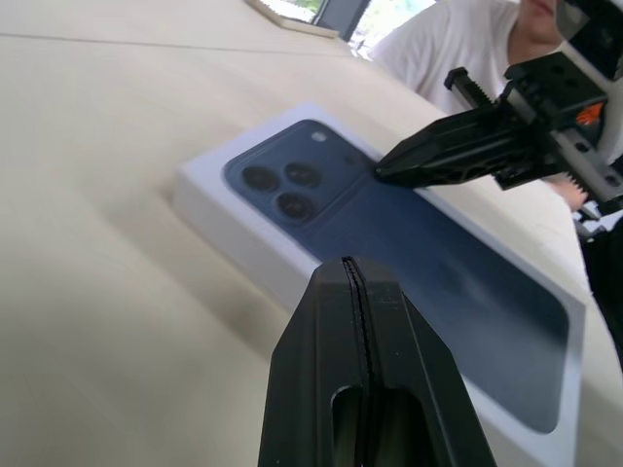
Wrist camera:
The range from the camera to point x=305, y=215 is 0.151 m.
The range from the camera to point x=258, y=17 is 0.443 m.
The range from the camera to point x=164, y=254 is 0.132 m.
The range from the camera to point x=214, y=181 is 0.144 m.
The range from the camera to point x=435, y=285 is 0.154 m.
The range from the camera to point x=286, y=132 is 0.184 m.
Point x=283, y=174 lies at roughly 0.162 m from the camera.
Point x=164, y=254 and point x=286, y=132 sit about 0.086 m from each other.
